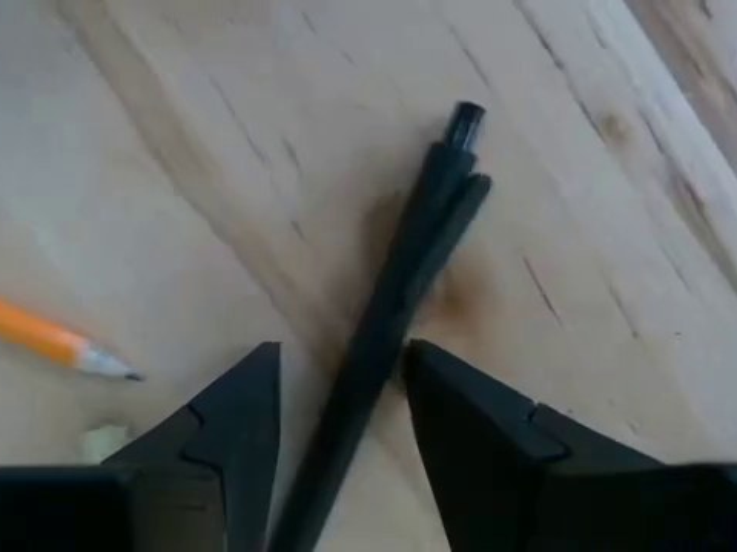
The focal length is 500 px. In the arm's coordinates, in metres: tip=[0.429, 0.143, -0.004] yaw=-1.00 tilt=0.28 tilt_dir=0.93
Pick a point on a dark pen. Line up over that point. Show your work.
Dark pen: pixel (396, 315)
Going straight down, the gripper lands at: (354, 363)
Offset right in the image ≈ 0.009 m
Offset up in the image ≈ 0.012 m
Image right, in the arm's axes = (cos(yaw), sin(yaw)) = (cos(-1.00), sin(-1.00)) = (0.540, -0.841)
Image up, in the arm's axes = (-sin(yaw), cos(yaw)) = (0.841, 0.540)
Move = offset right × image right + offset up × image up = 0.009 × (0.540, -0.841) + 0.012 × (0.841, 0.540) = (0.015, -0.001) m
Goal = tip + move = (0.429, 0.143) + (0.015, -0.001) = (0.444, 0.142) m
Length of the move = √(0.015² + (-0.001)²) = 0.015 m
Lined up before the move (within 0.02 m)? 0.015 < 0.02, so yes
